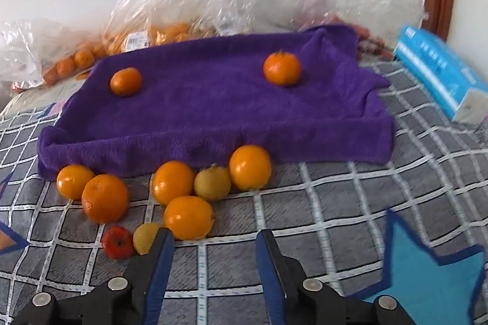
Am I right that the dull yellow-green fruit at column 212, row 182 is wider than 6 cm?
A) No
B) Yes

A)

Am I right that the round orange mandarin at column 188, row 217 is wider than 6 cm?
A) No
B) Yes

A)

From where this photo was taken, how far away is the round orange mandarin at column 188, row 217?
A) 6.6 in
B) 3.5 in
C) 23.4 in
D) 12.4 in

A)

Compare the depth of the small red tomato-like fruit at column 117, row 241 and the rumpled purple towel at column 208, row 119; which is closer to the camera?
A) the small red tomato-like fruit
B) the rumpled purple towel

A)

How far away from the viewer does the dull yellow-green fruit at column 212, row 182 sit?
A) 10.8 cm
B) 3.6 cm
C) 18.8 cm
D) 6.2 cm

C)

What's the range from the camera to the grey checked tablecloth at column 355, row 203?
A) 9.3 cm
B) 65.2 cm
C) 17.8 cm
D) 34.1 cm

C)

